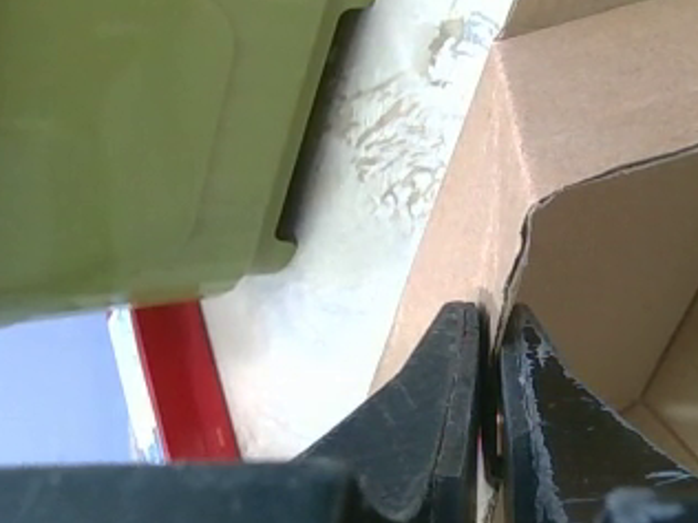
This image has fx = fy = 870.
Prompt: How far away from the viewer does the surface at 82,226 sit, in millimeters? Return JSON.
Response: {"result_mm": 375}

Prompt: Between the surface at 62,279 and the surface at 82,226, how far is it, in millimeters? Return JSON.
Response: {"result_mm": 30}

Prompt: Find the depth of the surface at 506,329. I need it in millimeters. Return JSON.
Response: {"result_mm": 127}

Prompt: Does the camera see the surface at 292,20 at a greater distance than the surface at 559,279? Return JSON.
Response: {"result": true}

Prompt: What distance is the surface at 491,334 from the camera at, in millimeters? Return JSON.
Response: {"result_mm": 129}

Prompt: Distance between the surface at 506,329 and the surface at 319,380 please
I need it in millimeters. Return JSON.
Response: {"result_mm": 317}

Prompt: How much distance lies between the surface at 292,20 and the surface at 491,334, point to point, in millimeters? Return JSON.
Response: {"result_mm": 259}

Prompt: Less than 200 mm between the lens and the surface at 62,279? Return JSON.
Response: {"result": false}

